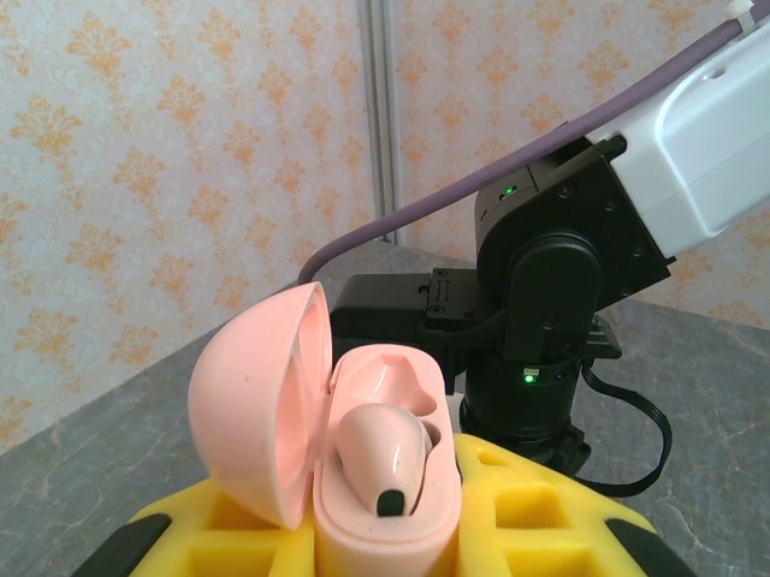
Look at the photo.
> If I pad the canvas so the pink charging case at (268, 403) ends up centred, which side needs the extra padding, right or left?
left
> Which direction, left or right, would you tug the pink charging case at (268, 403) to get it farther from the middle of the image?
left
